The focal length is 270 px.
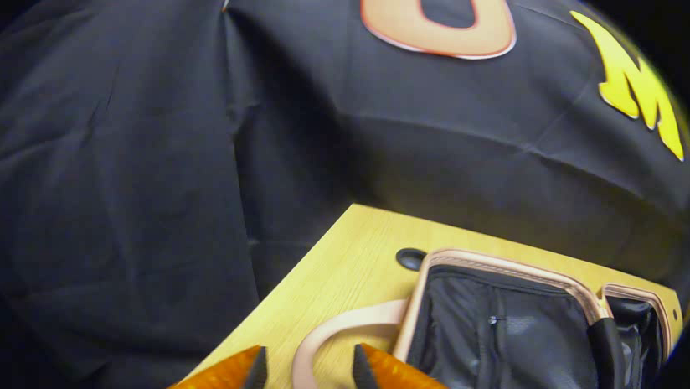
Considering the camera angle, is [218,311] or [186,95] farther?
[218,311]

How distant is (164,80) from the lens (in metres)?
0.32

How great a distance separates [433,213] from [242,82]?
406 millimetres

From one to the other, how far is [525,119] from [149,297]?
0.72 meters

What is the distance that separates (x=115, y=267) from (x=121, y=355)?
274mm

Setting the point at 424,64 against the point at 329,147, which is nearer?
the point at 424,64

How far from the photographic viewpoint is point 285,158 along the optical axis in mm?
456

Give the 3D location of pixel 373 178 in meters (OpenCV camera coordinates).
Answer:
(0.047, -0.032, 0.445)

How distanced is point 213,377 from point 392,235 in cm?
31.1

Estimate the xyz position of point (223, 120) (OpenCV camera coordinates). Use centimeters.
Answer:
(-19.2, -14.5, 38.7)

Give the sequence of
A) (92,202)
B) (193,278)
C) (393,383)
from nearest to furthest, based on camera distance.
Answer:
(393,383), (92,202), (193,278)

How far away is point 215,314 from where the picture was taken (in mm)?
432

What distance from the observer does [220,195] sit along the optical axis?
0.40m

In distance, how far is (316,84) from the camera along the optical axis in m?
0.40

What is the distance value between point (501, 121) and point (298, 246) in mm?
451

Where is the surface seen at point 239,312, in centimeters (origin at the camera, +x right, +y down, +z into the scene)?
(-21.2, 26.6, 45.6)

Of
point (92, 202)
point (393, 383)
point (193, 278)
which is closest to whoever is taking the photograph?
point (393, 383)

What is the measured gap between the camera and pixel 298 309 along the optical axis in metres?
0.21

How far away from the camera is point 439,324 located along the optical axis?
17.4 centimetres

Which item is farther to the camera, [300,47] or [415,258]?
[300,47]

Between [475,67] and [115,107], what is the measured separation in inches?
21.35

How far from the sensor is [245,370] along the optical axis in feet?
0.30

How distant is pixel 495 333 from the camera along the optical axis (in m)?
0.16
